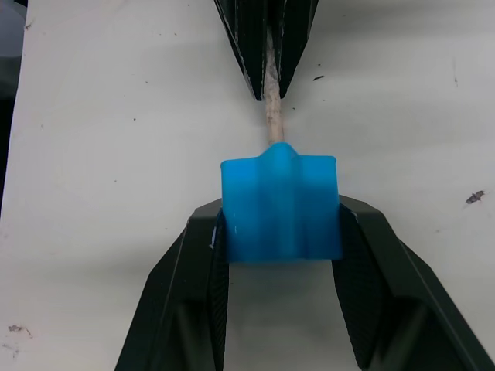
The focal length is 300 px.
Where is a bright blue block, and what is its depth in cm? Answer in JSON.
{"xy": [279, 193], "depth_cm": 7.6}
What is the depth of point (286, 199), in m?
0.076
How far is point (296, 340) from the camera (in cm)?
7.6
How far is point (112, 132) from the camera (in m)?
0.106
